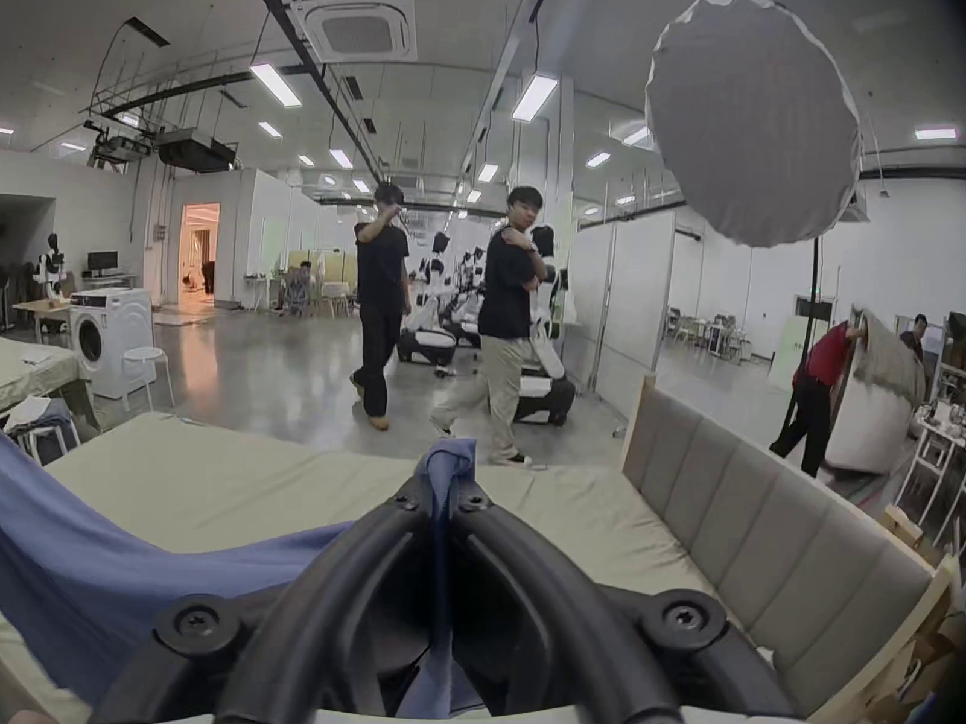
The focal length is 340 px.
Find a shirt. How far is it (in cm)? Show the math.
Location: (505, 315)
Edge pixels: (502, 338), (513, 245)
Size in the image = sqrt((513 - 502)^2 + (338 - 245)^2) = 94 px
Real size: about 53.1 cm
Depth = focal length * real size / size in the image = 340 * 53.1 / 94 = 192.1 cm
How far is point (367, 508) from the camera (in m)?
0.869
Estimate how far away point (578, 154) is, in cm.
692.4
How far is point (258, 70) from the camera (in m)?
2.936
